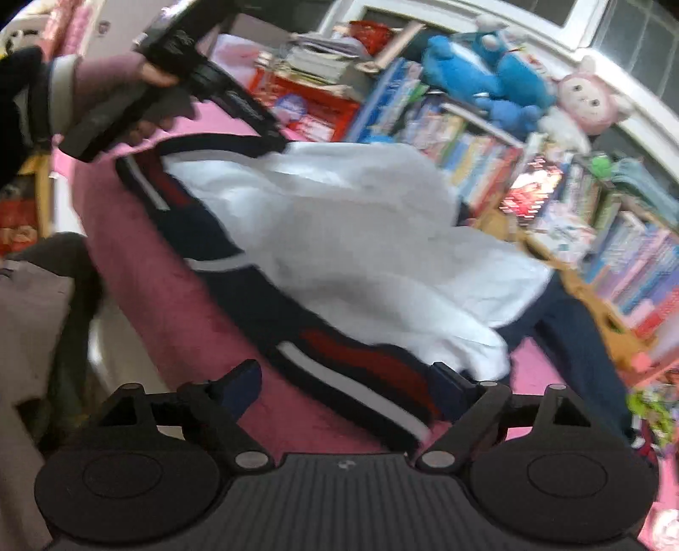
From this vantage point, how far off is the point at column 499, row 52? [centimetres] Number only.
49.5
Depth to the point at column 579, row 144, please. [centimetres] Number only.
53.8
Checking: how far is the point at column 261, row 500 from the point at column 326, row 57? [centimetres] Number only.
81.6
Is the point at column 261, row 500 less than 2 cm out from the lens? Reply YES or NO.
NO
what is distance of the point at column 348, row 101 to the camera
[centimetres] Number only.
64.3
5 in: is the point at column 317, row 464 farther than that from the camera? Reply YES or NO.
NO
